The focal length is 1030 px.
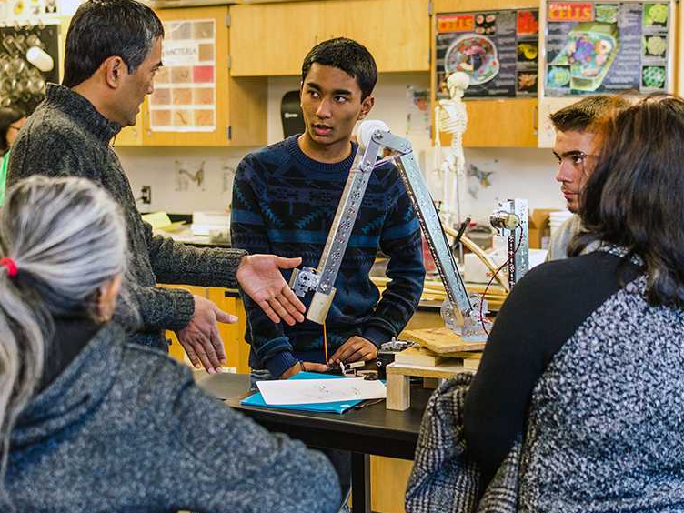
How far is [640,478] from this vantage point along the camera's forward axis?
61.8 inches

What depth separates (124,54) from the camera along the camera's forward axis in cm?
222

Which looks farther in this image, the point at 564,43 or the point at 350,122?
the point at 564,43

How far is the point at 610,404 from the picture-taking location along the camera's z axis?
1545mm

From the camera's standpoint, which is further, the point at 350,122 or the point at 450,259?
the point at 350,122

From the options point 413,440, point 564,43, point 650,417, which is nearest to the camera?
point 650,417

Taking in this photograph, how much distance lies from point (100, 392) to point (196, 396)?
130 millimetres

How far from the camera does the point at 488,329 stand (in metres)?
2.22

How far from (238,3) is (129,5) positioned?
290 cm

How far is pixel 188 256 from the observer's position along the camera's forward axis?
8.19ft

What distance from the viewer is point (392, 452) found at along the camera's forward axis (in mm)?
1971

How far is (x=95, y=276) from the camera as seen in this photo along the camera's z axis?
1.27m

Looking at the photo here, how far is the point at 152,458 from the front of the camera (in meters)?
1.28

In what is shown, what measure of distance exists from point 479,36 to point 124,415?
12.0 feet

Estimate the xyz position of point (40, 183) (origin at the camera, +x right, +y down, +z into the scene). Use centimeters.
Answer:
(-39, -9, 131)

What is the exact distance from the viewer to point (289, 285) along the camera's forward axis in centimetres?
231

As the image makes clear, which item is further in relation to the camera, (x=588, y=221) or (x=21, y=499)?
(x=588, y=221)

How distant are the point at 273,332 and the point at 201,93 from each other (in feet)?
9.42

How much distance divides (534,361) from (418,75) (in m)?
3.68

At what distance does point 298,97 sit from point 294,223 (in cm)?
259

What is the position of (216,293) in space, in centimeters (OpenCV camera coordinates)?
(-59, 17, 484)

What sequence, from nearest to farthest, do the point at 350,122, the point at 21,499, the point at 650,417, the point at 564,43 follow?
1. the point at 21,499
2. the point at 650,417
3. the point at 350,122
4. the point at 564,43

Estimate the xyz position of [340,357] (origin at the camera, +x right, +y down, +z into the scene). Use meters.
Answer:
(0.00, 0.25, 2.58)
